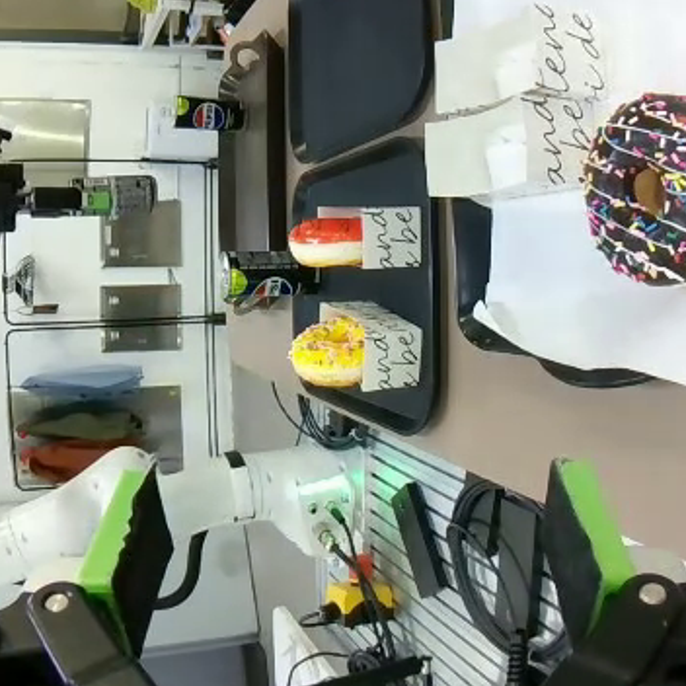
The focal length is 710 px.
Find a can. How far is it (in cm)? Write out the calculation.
Pixel: (191, 112)
Opposite edges: (175, 111), (244, 116)
Size in the image = √((244 − 175)² + (116 − 111)²) = 69 px
Actual size ≈ 10.6 cm
Distance from the camera = focal length × actual size ÷ size in the image = 710 × 10.6 ÷ 69 = 109.1 cm
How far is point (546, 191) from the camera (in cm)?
42.5
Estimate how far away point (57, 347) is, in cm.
301.7
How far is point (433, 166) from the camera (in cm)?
46.9
